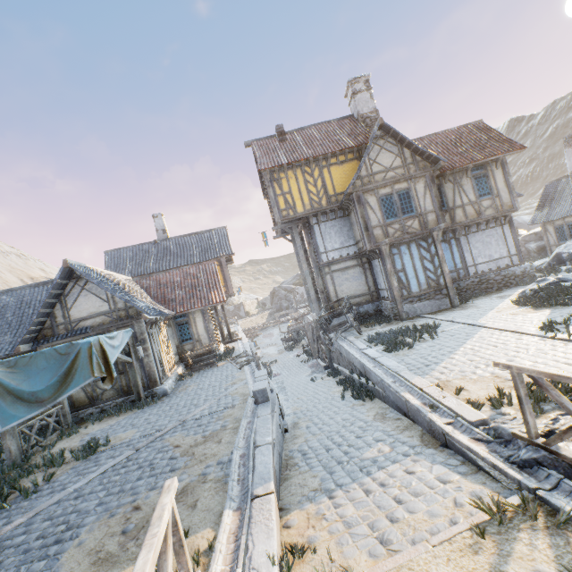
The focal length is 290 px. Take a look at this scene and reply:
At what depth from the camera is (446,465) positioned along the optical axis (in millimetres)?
4273

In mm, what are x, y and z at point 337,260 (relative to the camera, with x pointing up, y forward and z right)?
(1515, 17016, 3057)

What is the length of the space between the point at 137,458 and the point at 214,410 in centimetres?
233

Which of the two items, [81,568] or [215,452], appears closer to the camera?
[81,568]

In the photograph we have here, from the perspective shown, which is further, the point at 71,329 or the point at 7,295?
the point at 7,295

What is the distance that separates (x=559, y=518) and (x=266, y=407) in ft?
18.9

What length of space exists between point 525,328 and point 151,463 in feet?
35.8

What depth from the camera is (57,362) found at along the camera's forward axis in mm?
8633

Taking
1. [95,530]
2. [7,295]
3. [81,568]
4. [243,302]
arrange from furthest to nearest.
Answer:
[243,302], [7,295], [95,530], [81,568]

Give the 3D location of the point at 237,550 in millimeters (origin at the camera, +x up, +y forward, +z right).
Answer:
(-3237, 3506, -597)

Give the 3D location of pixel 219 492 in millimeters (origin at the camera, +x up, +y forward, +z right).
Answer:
(-3462, 4785, -1114)

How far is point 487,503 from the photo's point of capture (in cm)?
302

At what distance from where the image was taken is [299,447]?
6.75 m

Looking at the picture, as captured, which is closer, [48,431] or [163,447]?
[163,447]

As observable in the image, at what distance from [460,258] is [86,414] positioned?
64.6ft

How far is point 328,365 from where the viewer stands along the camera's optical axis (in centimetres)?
1878

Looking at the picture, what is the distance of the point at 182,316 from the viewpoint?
57.5 ft

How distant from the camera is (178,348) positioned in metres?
17.4

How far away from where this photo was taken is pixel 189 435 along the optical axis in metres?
7.41

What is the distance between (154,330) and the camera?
1354cm

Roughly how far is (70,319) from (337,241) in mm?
13788

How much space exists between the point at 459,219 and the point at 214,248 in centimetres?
1769

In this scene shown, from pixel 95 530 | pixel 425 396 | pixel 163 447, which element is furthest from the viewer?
pixel 163 447
